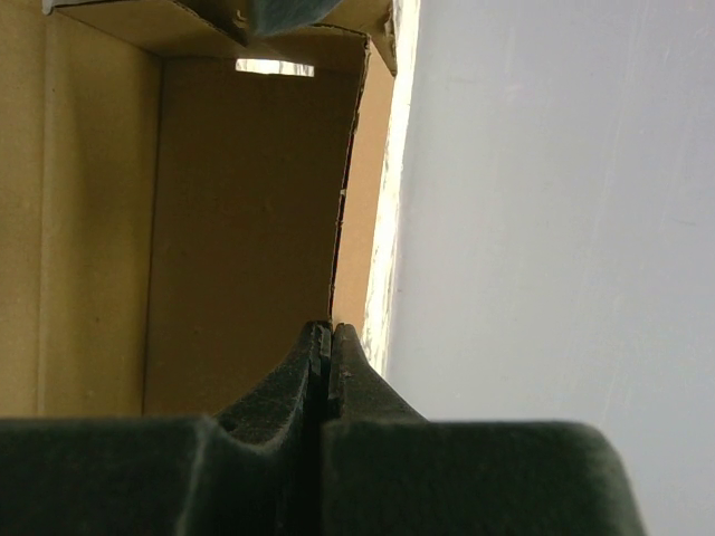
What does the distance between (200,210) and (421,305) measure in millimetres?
522

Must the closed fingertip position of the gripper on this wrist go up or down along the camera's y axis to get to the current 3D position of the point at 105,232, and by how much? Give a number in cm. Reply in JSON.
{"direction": "up", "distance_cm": 3.2}

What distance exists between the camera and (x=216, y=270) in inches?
7.50

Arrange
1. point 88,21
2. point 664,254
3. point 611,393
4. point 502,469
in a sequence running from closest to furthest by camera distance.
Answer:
point 502,469 → point 88,21 → point 664,254 → point 611,393

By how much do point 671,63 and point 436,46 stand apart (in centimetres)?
25.0

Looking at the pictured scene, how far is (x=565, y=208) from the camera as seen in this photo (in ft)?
1.910

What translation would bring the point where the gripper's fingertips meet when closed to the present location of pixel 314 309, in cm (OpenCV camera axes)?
(-0.9, -0.4, 3.6)

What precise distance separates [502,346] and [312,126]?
55.0 centimetres

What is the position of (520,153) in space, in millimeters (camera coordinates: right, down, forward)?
(194, -137, 582)

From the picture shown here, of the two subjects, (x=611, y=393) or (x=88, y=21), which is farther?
(x=611, y=393)

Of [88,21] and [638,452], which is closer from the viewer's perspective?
[88,21]

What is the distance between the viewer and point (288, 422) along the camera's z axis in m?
0.073

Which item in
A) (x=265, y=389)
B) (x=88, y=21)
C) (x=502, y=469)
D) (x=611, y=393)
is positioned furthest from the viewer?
(x=611, y=393)

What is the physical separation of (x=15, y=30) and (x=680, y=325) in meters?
0.667

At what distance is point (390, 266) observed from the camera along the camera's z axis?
25.04 inches

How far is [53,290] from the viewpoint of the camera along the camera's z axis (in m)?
0.149

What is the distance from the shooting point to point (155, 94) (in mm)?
180

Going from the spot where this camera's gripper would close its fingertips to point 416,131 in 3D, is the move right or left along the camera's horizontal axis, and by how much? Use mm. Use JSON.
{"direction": "right", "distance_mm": 81}

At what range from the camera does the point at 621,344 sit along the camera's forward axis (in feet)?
1.987

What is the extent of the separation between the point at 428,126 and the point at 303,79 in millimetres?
460

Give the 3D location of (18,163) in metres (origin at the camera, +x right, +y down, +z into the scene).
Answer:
(-0.094, -0.029, 0.131)

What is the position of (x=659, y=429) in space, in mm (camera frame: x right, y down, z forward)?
(386, 206, 618)

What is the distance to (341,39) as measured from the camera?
15.2 centimetres

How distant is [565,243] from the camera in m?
0.594

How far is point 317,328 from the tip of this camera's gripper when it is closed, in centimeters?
1.6

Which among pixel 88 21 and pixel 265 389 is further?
pixel 88 21

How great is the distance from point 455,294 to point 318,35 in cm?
54.2
